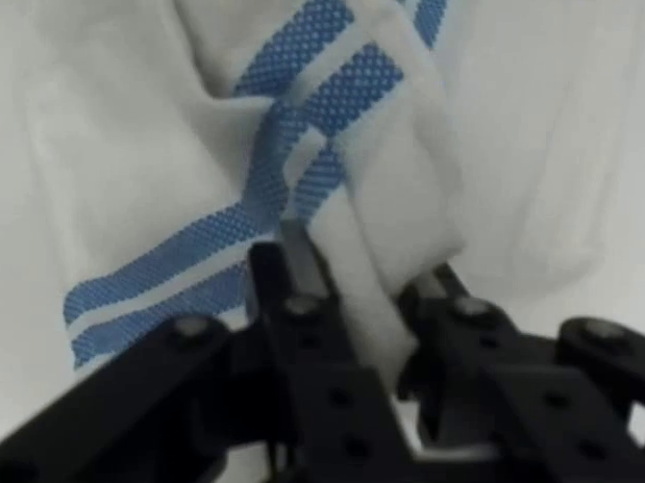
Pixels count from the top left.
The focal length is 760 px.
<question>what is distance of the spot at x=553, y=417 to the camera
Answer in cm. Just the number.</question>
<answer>10.3</answer>
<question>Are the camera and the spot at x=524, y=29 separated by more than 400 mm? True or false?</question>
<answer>False.</answer>
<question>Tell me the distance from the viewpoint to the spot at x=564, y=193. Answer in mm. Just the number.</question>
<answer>302</answer>
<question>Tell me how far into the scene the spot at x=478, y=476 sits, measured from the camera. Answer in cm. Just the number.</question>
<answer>10.0</answer>
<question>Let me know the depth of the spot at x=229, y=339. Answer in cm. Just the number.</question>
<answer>12.4</answer>
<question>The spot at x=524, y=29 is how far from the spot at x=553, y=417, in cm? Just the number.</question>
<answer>20.6</answer>
